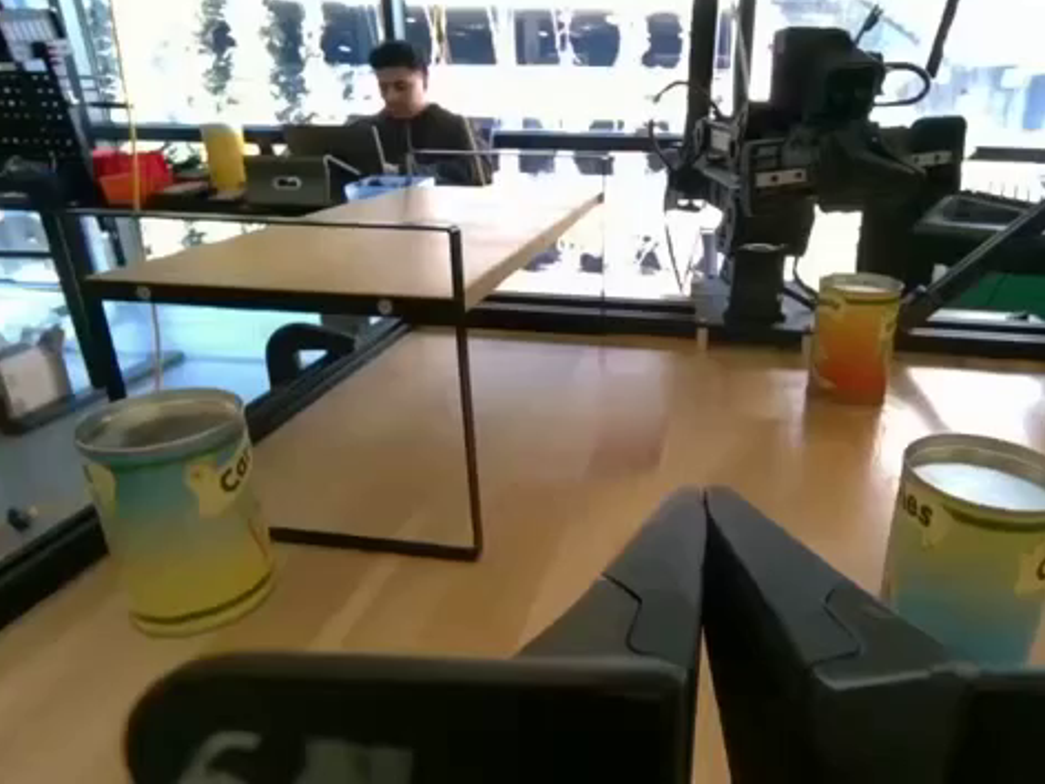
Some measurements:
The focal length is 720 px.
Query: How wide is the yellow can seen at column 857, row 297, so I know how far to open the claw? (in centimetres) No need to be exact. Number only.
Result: 6
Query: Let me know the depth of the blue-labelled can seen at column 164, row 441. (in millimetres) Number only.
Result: 330
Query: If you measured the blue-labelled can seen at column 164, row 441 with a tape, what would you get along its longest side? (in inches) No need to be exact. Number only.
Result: 5
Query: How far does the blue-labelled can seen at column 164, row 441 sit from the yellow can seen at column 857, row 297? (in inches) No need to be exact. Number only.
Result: 19
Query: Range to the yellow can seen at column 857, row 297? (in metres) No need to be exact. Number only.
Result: 0.56
